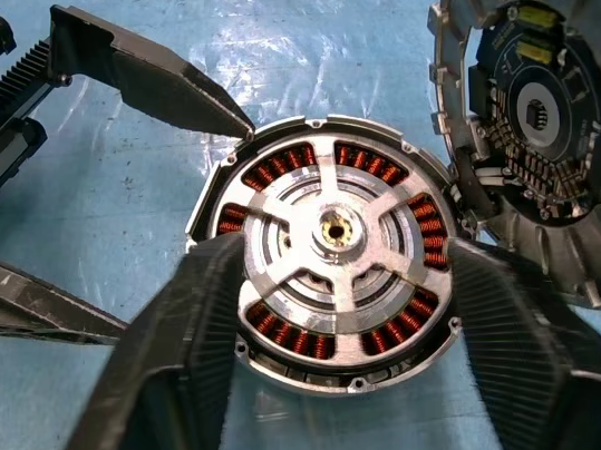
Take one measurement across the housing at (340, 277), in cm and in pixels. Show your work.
True size ≈ 9.1 cm
Endpoints: (278, 121), (384, 386)
Apparent size = √((384 - 278)² + (386 - 121)²) = 285 px
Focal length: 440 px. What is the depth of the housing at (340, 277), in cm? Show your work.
Distance = focal length · true size / apparent size = 440 · 9.1 / 285 = 14.0 cm
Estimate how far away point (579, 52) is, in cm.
8.6
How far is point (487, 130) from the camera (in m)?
0.128
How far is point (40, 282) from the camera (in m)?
0.101
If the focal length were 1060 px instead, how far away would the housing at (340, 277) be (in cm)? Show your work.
Distance = focal length · true size / apparent size = 1060 · 9.1 / 285 = 33.8 cm
